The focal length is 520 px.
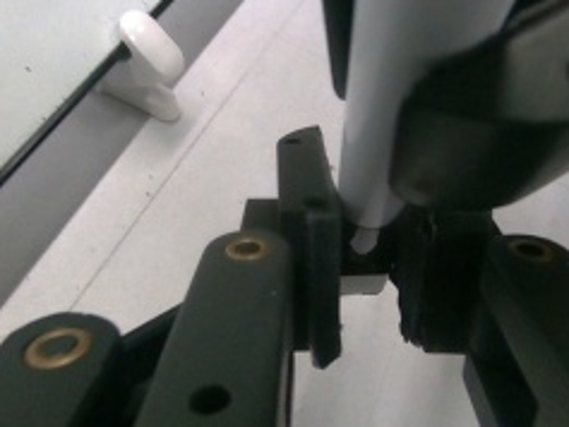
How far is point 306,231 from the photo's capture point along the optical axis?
83 millimetres

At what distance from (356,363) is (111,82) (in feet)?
0.405

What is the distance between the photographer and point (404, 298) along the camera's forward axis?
0.307 feet

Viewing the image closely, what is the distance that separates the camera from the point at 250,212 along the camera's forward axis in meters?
0.095

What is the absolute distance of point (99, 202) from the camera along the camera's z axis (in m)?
0.171

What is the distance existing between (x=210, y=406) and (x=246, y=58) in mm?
180

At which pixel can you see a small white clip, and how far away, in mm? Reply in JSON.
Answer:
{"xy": [145, 63], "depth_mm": 165}

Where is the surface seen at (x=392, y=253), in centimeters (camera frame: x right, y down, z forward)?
(2.1, 0.8, 9.9)

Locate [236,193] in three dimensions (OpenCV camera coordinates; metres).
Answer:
(-0.016, -0.007, 0.183)

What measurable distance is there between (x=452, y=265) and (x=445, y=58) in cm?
3.9

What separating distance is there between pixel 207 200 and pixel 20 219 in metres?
0.056

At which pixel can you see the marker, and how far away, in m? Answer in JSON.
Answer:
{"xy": [416, 68], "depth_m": 0.054}

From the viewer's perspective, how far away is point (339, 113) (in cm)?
21.1

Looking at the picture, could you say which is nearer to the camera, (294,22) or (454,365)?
(454,365)

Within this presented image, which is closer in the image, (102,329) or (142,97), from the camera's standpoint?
(102,329)

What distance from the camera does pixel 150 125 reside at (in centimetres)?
18.9

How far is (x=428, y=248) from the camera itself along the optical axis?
0.081 meters

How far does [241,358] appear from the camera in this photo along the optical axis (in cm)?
5.8

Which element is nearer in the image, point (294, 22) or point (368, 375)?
point (368, 375)
